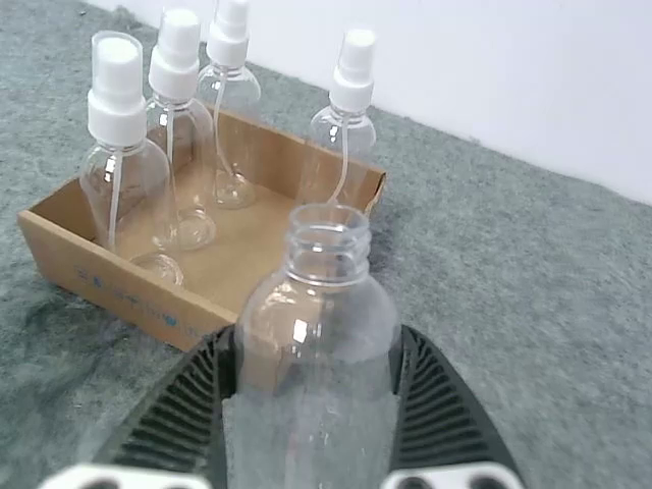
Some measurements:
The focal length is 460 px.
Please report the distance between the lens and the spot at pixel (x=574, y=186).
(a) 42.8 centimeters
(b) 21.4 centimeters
a

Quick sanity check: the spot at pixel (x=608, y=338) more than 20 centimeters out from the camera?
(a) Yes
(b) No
a

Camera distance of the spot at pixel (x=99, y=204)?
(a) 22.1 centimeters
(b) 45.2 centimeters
a

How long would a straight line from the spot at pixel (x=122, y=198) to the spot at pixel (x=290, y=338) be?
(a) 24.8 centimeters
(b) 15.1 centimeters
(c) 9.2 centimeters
b

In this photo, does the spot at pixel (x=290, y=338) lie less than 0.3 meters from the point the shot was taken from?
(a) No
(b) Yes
b

